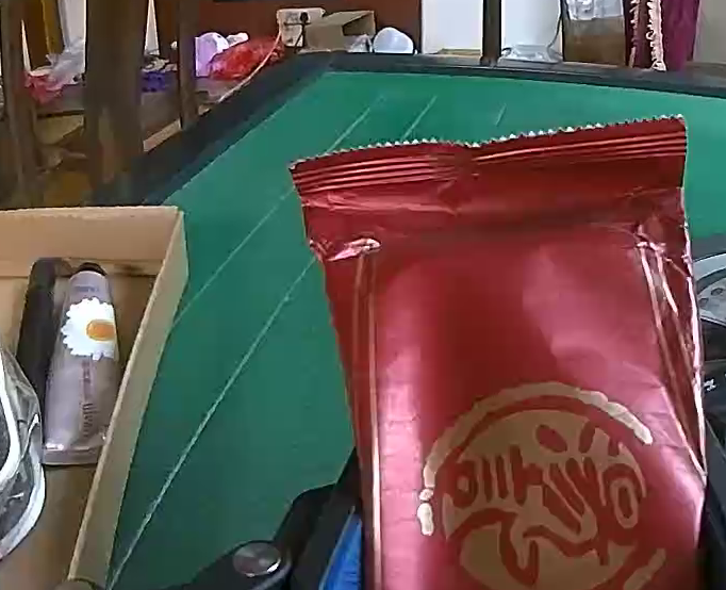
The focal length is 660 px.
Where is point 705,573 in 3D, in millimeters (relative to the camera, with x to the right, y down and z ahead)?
(45, 40, 77)

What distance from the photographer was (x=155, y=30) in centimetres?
237.6

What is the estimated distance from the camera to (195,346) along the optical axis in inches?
11.61

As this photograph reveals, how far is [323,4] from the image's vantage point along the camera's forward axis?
2.180 m

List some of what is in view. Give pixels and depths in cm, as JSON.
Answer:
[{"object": "brown cardboard box", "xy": [136, 354], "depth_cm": 23.2}, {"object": "glossy red foil pouch", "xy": [530, 471], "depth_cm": 9.0}]

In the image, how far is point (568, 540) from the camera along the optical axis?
84mm

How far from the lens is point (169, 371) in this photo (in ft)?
0.927

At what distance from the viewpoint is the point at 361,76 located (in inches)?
24.82

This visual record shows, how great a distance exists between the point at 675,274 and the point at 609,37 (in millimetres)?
1117

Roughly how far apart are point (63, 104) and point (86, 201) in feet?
6.872

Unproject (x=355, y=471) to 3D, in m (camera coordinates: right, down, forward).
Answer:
(-0.002, 0.027, 0.101)

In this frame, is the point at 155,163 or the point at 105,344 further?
the point at 155,163

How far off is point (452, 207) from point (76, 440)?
0.598 ft

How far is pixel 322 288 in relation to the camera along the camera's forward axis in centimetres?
32.5

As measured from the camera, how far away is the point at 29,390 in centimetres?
21.3

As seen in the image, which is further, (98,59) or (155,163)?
(98,59)

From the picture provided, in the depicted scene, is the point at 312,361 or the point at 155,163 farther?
the point at 155,163

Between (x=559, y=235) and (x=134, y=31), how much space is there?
888 mm
